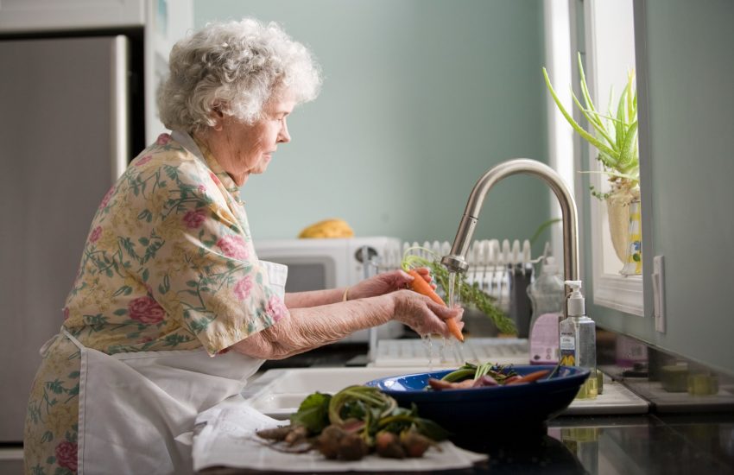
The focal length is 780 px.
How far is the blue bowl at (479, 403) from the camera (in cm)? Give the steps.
Opposite edges: (367, 383), (589, 376)
Actual size ≈ 25.2 cm
Size in the image = √((589 − 367)² + (383 − 376)²) = 222 px
Distance = focal length × actual size / size in the image = 780 × 25.2 / 222 = 88.5 cm
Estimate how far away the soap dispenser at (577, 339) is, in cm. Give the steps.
Opposite edges: (572, 280), (582, 398)
Actual size ≈ 18.6 cm
Size in the image = √((582 − 572)² + (398 − 280)²) = 118 px
Distance = focal length × actual size / size in the image = 780 × 18.6 / 118 = 122.9 cm
